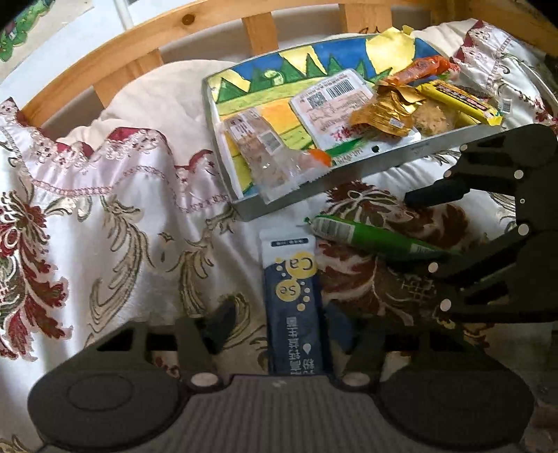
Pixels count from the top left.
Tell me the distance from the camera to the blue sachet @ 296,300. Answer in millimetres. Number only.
165
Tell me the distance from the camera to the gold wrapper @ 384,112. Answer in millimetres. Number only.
216
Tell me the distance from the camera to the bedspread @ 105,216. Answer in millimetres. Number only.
196
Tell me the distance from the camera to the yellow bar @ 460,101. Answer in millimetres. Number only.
199
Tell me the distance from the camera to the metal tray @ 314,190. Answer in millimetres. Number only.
223
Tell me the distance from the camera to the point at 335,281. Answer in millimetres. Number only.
179
